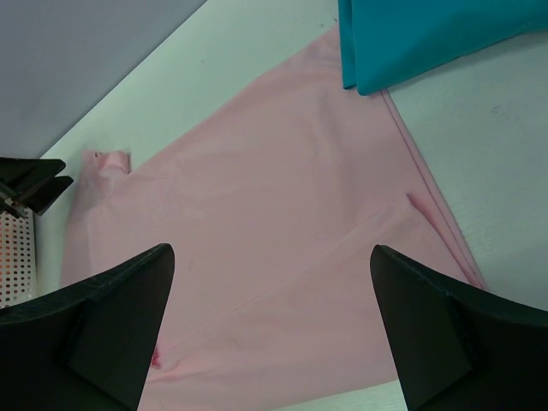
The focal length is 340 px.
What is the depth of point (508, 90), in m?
0.263
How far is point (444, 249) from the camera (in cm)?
27.1
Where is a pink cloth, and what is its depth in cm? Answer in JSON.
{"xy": [272, 201], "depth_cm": 36.8}
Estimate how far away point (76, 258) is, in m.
0.565
